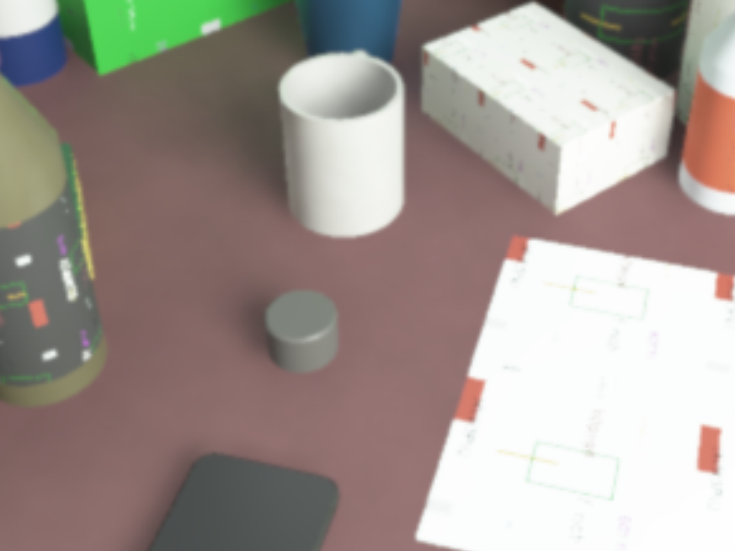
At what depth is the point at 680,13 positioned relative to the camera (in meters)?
0.750

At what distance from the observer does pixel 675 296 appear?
63.5 cm

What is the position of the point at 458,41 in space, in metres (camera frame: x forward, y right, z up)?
(0.735, 0.059, 0.151)

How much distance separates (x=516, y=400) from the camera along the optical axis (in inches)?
23.08

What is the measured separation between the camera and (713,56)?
2.070 feet

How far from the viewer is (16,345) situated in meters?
0.566

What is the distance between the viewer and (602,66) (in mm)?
711

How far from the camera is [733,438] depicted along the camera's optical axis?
1.849 ft

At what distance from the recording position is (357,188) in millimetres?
656

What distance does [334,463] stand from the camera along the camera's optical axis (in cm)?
56.3
